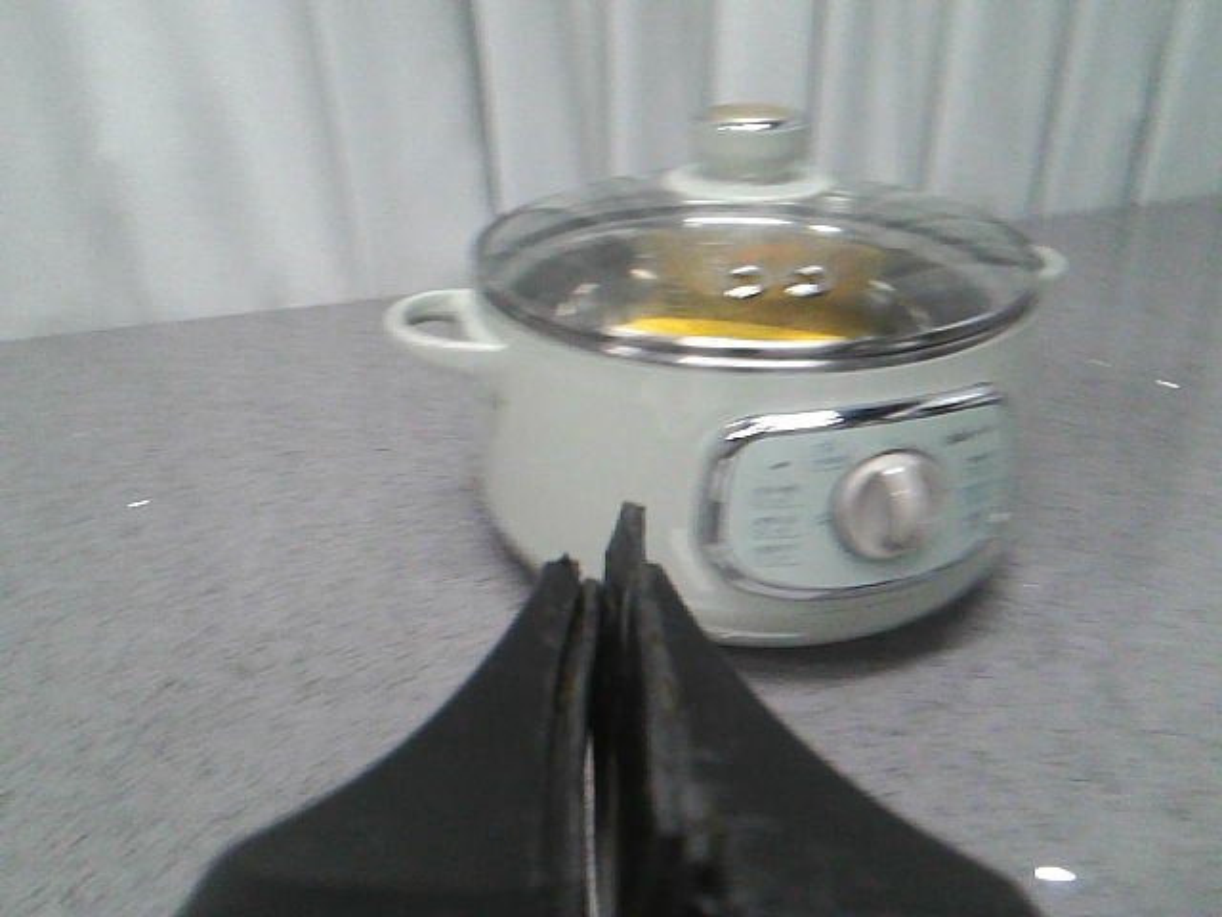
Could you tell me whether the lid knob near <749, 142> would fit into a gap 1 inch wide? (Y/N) N.
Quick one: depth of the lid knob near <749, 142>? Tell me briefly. In this image, the depth of the lid knob near <749, 142> is roughly 14.5 inches.
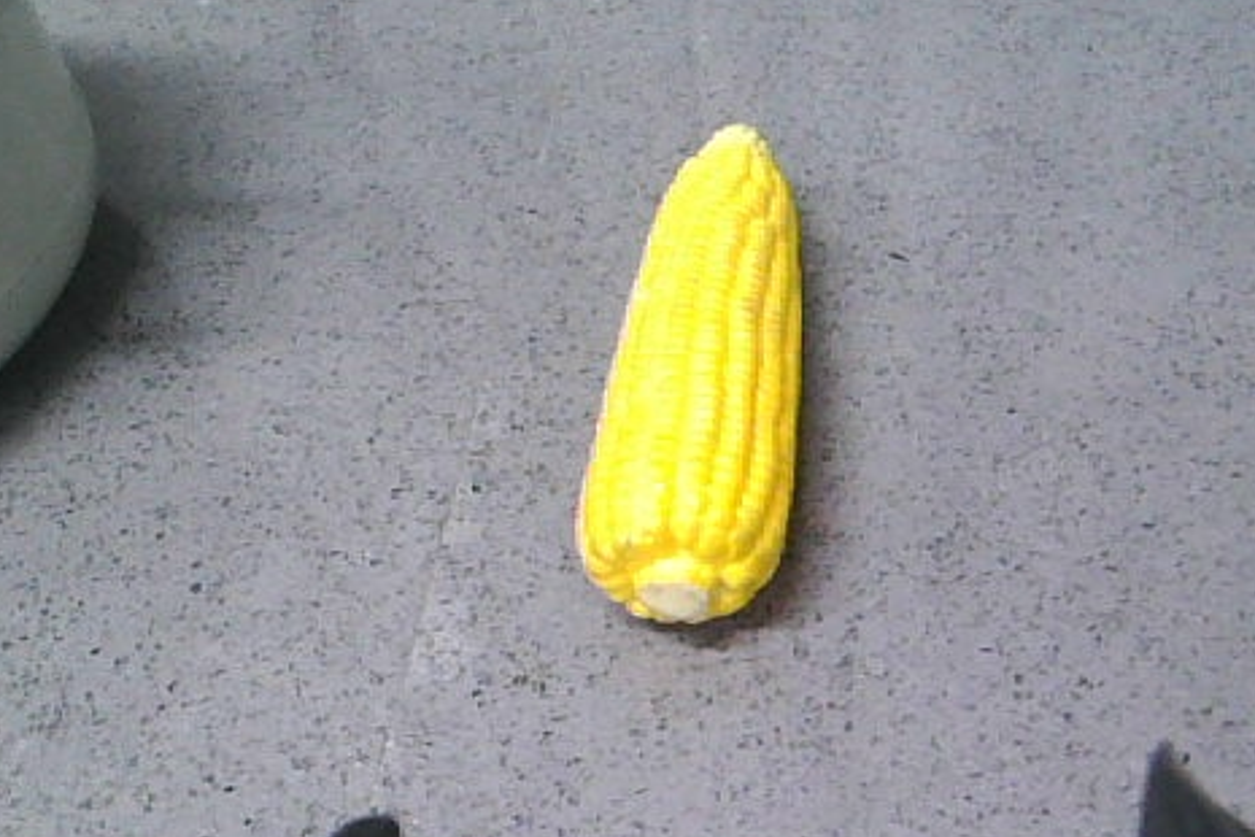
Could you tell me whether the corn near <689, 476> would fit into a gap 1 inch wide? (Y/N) N.
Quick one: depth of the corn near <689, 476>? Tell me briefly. In this image, the depth of the corn near <689, 476> is roughly 12.2 inches.
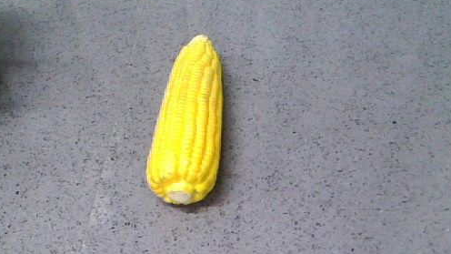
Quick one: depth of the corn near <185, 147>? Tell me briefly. In this image, the depth of the corn near <185, 147> is roughly 12.1 inches.
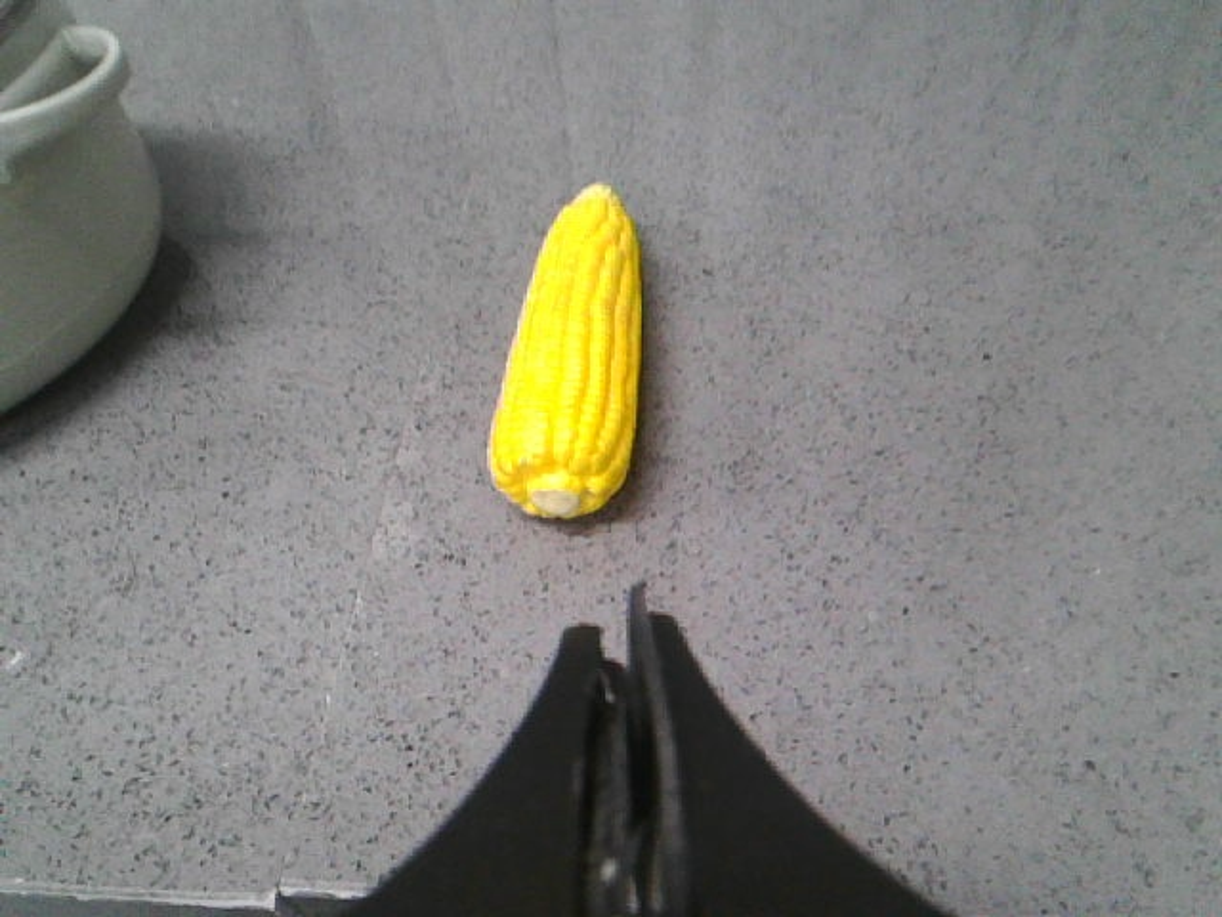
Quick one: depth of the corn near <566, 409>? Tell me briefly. In this image, the depth of the corn near <566, 409> is roughly 12.7 inches.
